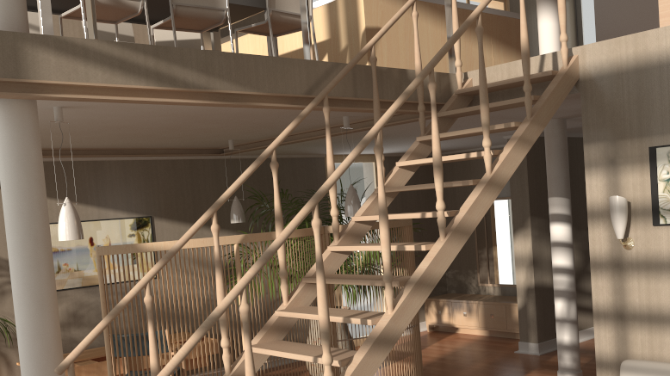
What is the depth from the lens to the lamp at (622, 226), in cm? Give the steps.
Opposite edges: (617, 195), (624, 248)
Real span parallel to the image plane ≈ 34.1 cm
Span in pixels = sqrt((624 - 617)^2 + (248 - 195)^2) = 53 px
Focal length ≈ 760 px
Distance = focal length * real span / span in pixels = 760 * 34.1 / 53 = 489.0 cm
